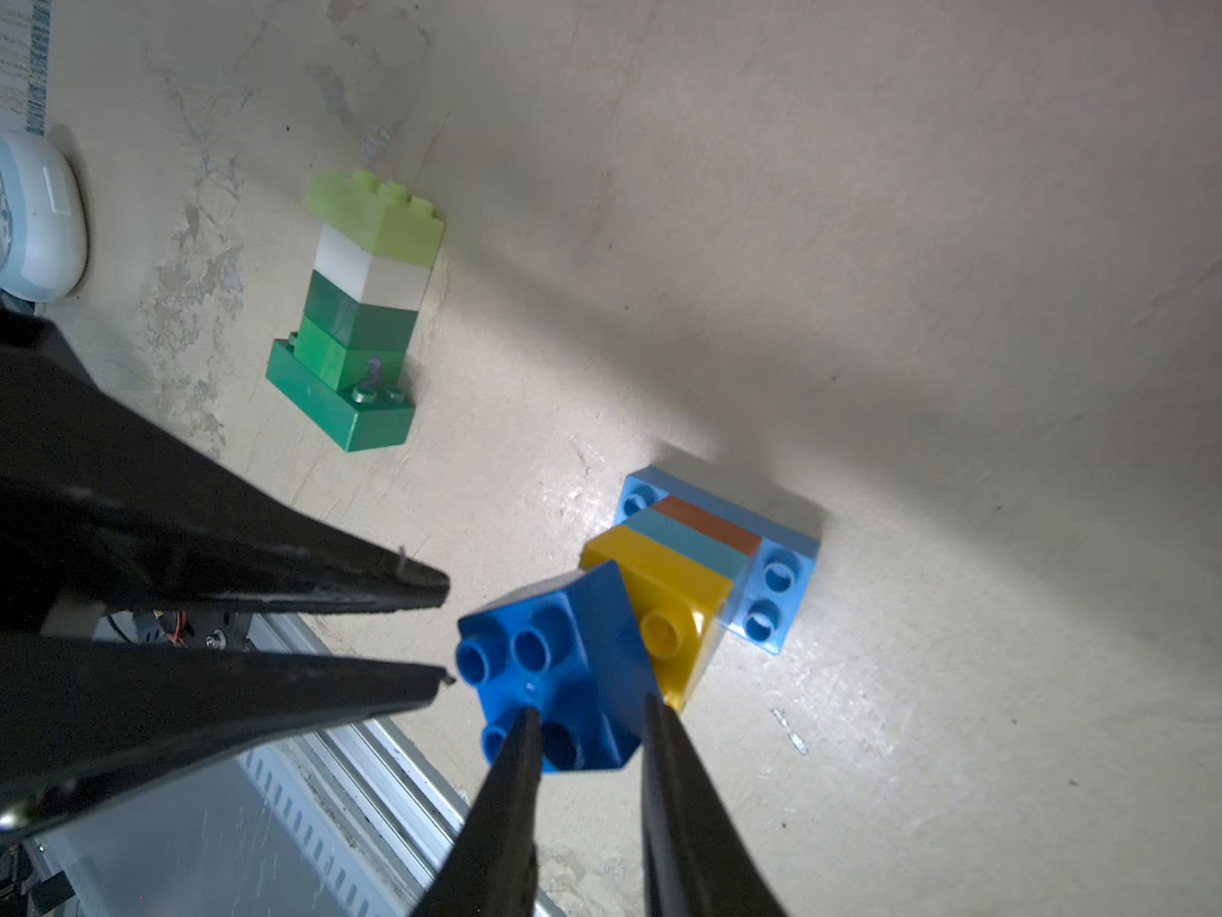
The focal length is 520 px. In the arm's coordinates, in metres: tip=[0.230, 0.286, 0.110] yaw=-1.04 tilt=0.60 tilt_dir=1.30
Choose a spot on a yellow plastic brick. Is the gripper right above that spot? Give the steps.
Yellow plastic brick: pixel (664, 588)
Where the gripper would land: (598, 748)
Error right in the picture ≈ 0.006 m
Error up in the picture ≈ 0.023 m
Picture right, in the arm's axes = (cos(yaw), sin(yaw)) = (cos(-1.04), sin(-1.04)) = (0.506, -0.862)
Picture up, in the arm's axes = (-sin(yaw), cos(yaw)) = (0.862, 0.506)
Move = error right × picture right + error up × picture up = 0.006 × (0.506, -0.862) + 0.023 × (0.862, 0.506) = (0.023, 0.006) m
Target = tip + move = (0.230, 0.286) + (0.023, 0.006) = (0.253, 0.292) m
Length of the move = √(0.023² + 0.006²) = 0.024 m
Lined up (within 0.02 m)? 0.024 ≥ 0.02, so no
